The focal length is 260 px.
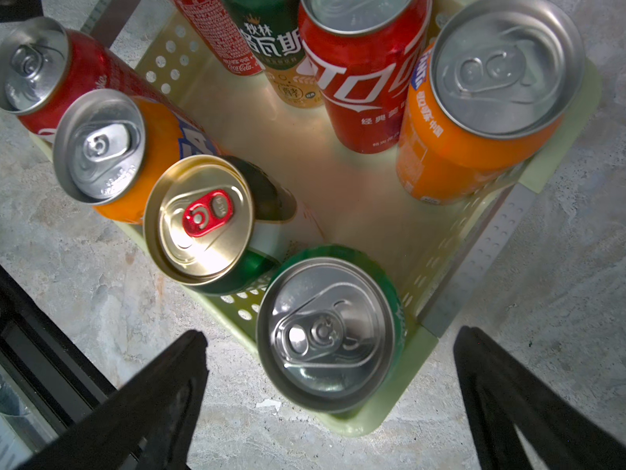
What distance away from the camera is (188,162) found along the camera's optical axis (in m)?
0.126

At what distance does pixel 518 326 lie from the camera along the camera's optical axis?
0.184m

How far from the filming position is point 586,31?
0.676 ft

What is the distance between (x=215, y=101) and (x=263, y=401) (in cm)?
26.3

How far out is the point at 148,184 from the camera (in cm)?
13.6

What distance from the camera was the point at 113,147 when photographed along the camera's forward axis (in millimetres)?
137

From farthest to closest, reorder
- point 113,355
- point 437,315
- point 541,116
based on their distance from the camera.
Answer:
1. point 113,355
2. point 437,315
3. point 541,116

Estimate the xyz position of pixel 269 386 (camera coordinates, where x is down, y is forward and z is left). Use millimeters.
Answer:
(115, 218, 34)

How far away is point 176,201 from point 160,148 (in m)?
0.030

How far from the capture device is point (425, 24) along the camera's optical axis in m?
0.129

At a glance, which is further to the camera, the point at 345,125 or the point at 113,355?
the point at 113,355

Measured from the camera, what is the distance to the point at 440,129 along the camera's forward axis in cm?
11.8

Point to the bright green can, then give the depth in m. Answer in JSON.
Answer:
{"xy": [328, 333], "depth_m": 0.103}

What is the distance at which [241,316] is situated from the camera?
0.529 feet

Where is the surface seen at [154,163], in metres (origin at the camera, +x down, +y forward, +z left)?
(-0.033, 0.135, 0.079)

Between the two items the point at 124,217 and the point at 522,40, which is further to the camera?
the point at 124,217

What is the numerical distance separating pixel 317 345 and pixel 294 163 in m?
0.171

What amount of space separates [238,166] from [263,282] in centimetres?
5.8
